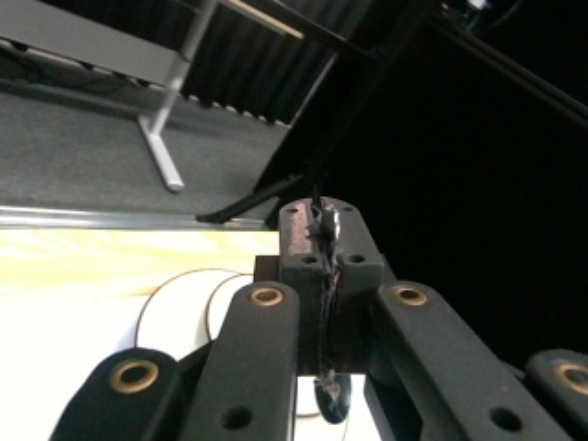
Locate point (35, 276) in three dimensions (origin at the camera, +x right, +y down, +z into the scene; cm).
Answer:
(-20.9, 4.5, 31.3)

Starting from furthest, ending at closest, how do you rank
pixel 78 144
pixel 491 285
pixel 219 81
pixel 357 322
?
pixel 219 81 → pixel 78 144 → pixel 491 285 → pixel 357 322

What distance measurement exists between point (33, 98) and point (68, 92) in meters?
0.188

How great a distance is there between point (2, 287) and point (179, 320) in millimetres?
134

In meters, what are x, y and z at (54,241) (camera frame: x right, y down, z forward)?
(-0.215, 0.019, 0.348)

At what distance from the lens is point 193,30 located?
1514 mm

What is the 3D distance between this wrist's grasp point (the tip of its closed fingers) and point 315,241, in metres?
0.021

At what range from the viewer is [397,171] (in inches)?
51.63

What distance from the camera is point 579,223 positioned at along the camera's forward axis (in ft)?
3.182

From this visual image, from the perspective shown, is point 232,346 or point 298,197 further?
point 298,197

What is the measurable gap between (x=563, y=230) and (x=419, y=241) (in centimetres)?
36.9

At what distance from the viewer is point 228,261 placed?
0.460 meters

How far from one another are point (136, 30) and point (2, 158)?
845 millimetres

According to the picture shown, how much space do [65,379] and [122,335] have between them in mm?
51

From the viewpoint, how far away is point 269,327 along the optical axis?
0.065m

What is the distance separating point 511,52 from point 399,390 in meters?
1.383

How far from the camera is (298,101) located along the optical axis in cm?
268.5

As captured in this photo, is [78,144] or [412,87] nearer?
[412,87]

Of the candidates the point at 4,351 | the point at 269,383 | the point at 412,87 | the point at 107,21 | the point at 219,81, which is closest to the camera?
the point at 269,383

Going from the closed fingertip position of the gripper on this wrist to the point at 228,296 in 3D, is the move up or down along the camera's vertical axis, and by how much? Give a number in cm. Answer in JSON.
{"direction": "down", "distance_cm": 4.8}

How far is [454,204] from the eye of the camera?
117.4cm

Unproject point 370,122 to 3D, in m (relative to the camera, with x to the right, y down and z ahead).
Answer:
(0.262, -0.340, 1.391)

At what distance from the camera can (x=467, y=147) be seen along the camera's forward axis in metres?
1.168

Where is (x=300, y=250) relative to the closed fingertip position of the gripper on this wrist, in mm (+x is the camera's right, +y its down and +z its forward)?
(-3, -1, -25)

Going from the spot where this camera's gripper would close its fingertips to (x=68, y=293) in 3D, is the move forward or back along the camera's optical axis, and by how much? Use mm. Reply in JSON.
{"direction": "forward", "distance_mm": 204}

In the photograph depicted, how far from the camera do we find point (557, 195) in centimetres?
100.6
